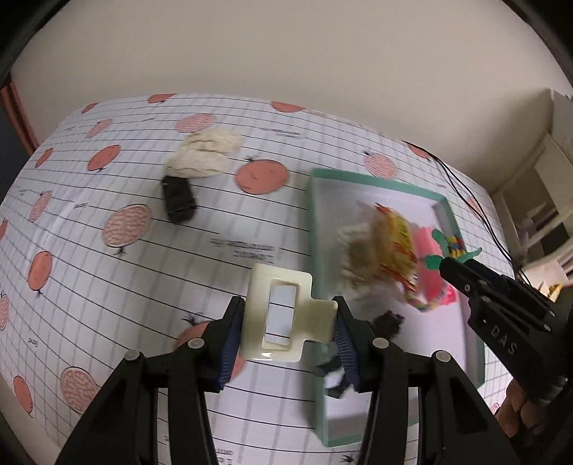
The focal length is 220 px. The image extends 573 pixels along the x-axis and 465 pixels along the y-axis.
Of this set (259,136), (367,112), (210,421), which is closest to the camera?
(210,421)

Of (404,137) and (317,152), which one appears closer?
(317,152)

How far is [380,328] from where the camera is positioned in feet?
0.579

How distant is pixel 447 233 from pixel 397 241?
0.498ft

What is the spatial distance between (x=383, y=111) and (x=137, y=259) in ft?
1.654

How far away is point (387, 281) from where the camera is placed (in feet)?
0.652

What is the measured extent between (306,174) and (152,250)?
8.45 inches

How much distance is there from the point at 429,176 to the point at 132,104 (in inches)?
25.98

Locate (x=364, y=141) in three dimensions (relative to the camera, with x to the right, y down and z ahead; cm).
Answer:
(14.3, -18.9, 34.7)

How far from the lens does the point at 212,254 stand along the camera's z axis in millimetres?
216

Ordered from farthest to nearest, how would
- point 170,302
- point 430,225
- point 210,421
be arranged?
point 430,225 > point 170,302 > point 210,421

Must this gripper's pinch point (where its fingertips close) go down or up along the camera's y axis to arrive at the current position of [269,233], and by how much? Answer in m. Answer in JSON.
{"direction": "up", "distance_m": 0.049}

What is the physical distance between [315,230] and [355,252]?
1.77 inches

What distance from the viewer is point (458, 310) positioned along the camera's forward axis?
0.223 meters

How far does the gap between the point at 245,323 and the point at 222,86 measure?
1.521ft

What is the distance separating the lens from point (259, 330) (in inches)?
4.02

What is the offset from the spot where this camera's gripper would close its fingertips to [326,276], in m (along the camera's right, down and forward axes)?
(0.038, -0.007, 0.069)

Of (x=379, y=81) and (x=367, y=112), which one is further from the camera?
(x=367, y=112)

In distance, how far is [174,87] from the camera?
1.150 feet

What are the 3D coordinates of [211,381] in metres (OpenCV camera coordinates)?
(-0.026, 0.047, 0.063)

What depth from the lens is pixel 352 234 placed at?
7.98 inches

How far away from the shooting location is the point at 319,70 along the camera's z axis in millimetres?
321

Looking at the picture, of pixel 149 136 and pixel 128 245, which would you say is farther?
pixel 149 136

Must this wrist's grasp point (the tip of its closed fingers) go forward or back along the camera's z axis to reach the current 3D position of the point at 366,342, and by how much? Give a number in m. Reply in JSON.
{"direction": "back", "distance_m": 0.051}

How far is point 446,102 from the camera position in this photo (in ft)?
0.983

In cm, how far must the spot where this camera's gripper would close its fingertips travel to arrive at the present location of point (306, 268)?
9.7

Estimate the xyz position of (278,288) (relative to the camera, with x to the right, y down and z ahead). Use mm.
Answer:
(-7, 41, 210)
